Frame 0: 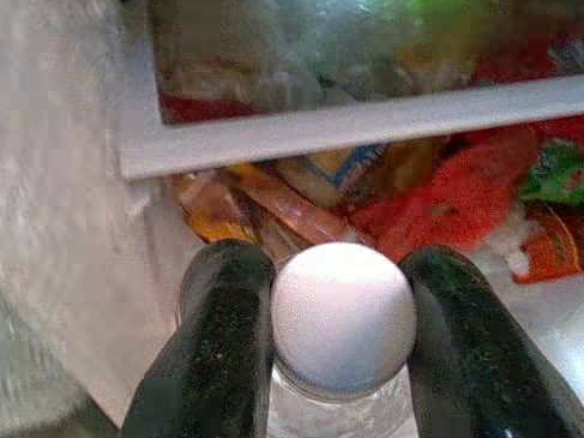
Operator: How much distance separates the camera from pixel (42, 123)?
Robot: 18.6 centimeters.
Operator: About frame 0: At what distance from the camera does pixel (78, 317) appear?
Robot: 21.6 centimeters.
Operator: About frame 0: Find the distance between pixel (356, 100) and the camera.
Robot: 46.8 centimeters.
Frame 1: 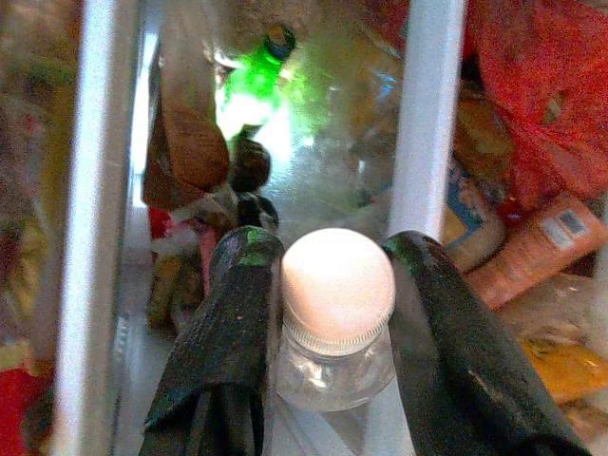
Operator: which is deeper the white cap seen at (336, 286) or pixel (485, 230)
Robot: Pixel (485, 230).
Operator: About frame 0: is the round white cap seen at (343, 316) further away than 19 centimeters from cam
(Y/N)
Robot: N.
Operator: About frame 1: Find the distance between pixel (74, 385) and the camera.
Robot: 14.7 centimeters.
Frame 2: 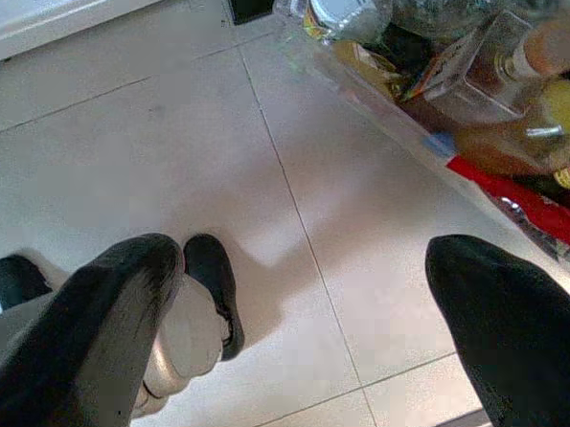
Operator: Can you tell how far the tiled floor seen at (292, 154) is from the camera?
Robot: 64.3 centimeters.
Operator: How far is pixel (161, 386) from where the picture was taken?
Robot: 23.8 centimeters.
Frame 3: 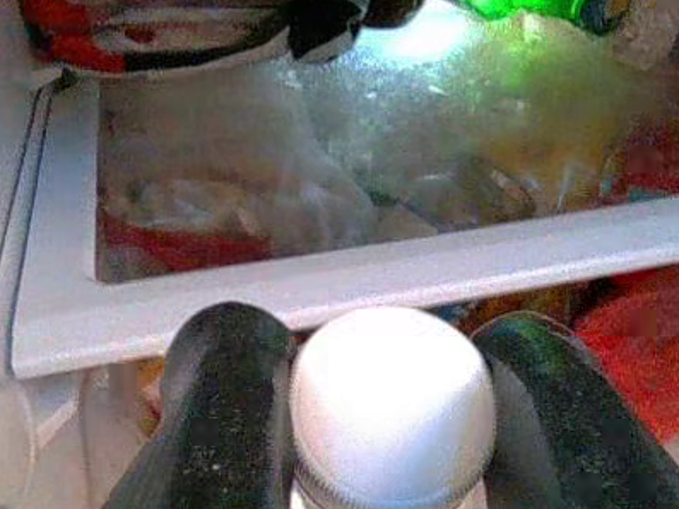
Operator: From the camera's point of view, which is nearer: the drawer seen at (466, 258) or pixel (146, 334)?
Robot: Pixel (146, 334).
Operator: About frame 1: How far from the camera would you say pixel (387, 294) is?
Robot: 8.4 centimeters.
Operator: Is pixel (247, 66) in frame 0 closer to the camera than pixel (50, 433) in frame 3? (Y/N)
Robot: N.
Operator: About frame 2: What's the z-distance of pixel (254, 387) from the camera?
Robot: 65.1 centimeters.
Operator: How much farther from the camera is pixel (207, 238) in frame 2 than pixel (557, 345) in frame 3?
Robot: 53.9 centimeters.
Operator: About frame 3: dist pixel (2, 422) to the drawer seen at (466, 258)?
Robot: 17.5 centimeters.
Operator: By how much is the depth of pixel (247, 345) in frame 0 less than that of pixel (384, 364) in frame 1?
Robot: 3.3 centimeters.
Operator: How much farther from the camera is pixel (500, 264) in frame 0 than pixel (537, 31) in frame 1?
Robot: 22.5 centimeters.
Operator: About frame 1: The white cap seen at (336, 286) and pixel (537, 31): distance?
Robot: 28.2 centimeters.
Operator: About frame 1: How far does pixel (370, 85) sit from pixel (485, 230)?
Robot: 17.1 centimeters.
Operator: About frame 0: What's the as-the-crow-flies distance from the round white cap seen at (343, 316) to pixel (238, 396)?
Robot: 3.0 centimeters.
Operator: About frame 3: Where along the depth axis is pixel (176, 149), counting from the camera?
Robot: 44.3 centimeters.
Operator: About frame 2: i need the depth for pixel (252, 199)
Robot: 64.8 centimeters.
